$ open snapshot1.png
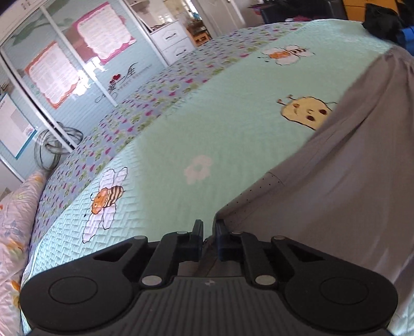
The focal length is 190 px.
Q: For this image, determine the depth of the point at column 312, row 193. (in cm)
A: Somewhere near 15.7 cm.
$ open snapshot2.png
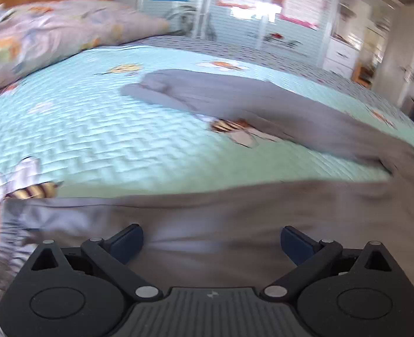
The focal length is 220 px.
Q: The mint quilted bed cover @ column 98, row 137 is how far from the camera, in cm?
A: Around 23.6 cm.
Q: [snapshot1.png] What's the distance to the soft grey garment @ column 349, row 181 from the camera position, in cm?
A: 14.8 cm, roughly.
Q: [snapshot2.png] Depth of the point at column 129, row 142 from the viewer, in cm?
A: I'd say 23.8 cm.
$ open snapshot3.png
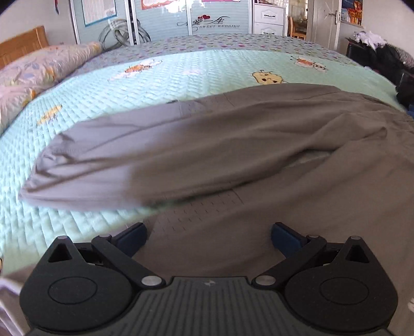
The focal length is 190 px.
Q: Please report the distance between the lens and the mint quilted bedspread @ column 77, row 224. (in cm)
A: Looks like 16.0 cm.
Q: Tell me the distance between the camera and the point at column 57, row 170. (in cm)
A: It's about 20.7 cm away.
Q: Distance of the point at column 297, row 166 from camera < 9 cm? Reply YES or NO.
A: NO
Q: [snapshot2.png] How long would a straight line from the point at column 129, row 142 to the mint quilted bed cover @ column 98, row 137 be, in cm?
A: Around 4.1 cm.
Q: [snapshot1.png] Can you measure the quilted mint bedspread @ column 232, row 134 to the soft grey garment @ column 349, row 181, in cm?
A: Looks like 18.6 cm.
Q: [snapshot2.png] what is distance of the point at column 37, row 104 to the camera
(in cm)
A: The point at column 37, row 104 sits about 29.5 cm away.
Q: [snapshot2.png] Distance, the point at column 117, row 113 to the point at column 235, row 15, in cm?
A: 223.0 cm or so.
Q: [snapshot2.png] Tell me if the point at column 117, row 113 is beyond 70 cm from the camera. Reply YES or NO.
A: NO
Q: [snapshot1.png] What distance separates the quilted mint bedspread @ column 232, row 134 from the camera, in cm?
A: Estimated at 29.1 cm.
